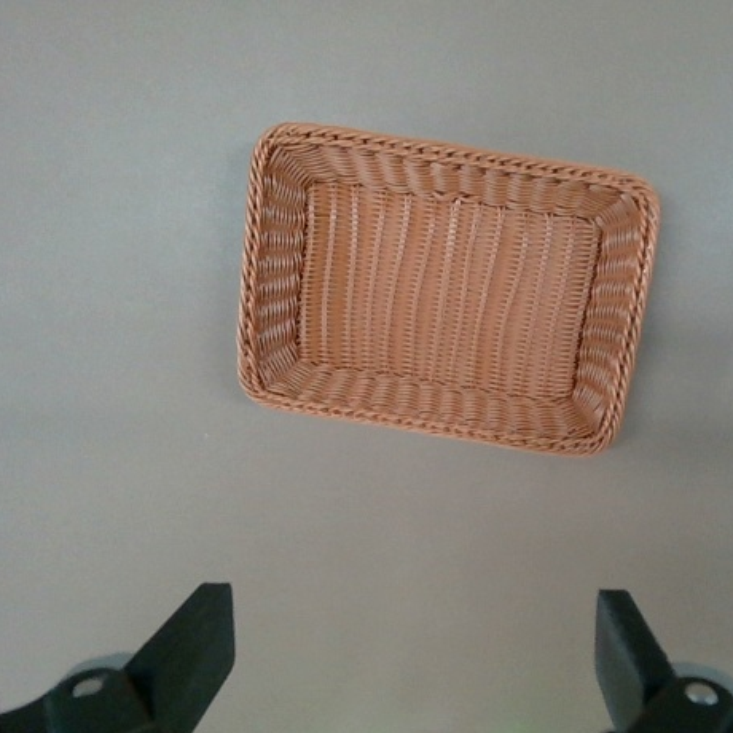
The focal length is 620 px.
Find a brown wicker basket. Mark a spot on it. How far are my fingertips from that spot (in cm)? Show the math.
Where the fingertips would meet: at (415, 622), depth ~ 16.4 cm
Brown wicker basket: at (437, 287), depth ~ 58.2 cm
Forward = object depth - fingertip depth = 58.2 - 16.4 = 41.8 cm
Right of the fingertips ~ -0.6 cm
Down from the fingertips ~ -15.8 cm
Total distance = sqrt(forward**2 + right**2 + down**2) = sqrt(41.8**2 + (-0.6)**2 + (-15.8)**2) = 44.7 cm
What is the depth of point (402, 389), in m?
0.587
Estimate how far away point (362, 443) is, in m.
0.620
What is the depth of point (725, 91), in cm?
54.1
